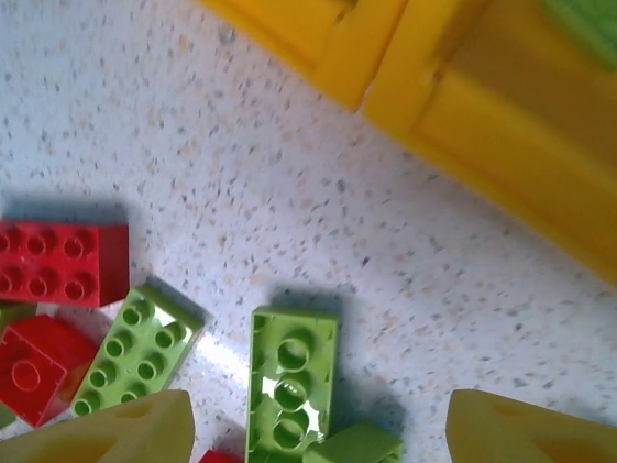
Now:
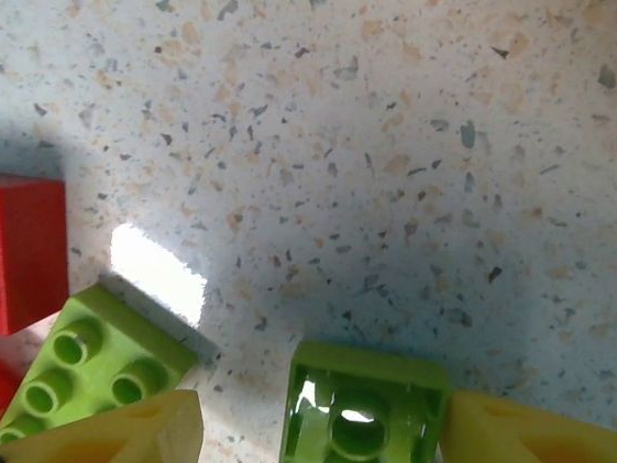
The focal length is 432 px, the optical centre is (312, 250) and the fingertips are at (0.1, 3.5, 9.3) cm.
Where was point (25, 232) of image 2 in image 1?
[109, 252]
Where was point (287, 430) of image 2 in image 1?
[252, 356]
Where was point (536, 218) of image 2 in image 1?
[383, 228]
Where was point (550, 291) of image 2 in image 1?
[397, 269]
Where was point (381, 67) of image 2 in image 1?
[292, 154]
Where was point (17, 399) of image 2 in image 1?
[101, 349]
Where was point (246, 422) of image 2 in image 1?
[234, 365]
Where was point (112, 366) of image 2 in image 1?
[155, 327]
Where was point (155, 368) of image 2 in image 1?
[179, 327]
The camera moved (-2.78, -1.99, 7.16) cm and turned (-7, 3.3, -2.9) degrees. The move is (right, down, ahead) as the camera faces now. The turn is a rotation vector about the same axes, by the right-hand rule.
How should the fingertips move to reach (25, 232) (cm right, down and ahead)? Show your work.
In image 1: (109, 252)
Lens distortion: small
Without the rotation = (109, 252) rotated by (7, -3.3, 2.9) degrees = (77, 187)
Disparity in x = 77 - 25 = 52 px
Pixels from centre = 77 - 312 = -235 px
Depth = (focal length * move right - pixels from centre * move ahead) / disparity = (432 * (-2.78) - (-235) * 7.16) / 52 = (-1200.96 - (-1682.6)) / 52 = 481.64 / 52 = 9.3 cm
Right of the camera = (x - centre x) * depth / focal length = (25 - 312) * 9.3 / 432 = -6.2 cm
Down from the camera = (y - centre y) * depth / focal length = (232 - 250) * 9.3 / 432 = -0.4 cm
Offset = (right, down, depth) - fingertips = (-6.2, -0.4, 9.3) - (0.1, 3.5, 9.3) = (-6.3, -3.9, 0.0) cm
Between the fingers? no
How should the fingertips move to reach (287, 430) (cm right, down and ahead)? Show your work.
In image 1: (252, 356)
Lens distortion: small
Without the rotation = (252, 356) rotated by (7, -3.3, 2.9) degrees = (224, 298)
Disparity in y = 298 - 430 = -132 px
Pixels from centre = 298 - 250 = 48 px
Depth = (focal length * move down - pixels from centre * move ahead) / disparity = (432 * (-1.99) - 48 * 7.16) / (-132) = (-859.68 - 343.68) / (-132) = -1203.36 / (-132) = 9.1 cm
Right of the camera = (x - centre x) * depth / focal length = (287 - 312) * 9.1 / 432 = -0.5 cm
Down from the camera = (y - centre y) * depth / focal length = (430 - 250) * 9.1 / 432 = 3.8 cm
Offset = (right, down, depth) - fingertips = (-0.5, 3.8, 9.1) - (0.1, 3.5, 9.3) = (-0.6, 0.3, -0.2) cm
Between the fingers? yes
